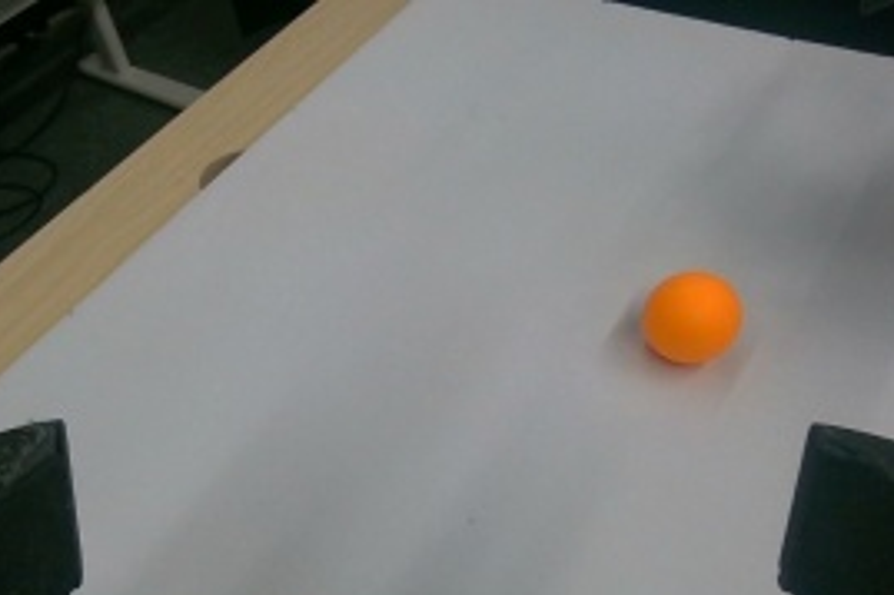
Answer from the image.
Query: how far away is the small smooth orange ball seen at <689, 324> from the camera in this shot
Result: The camera is 30.2 cm from the small smooth orange ball seen at <689, 324>.
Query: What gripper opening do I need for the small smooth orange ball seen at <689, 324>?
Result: Looks like 3.8 cm.
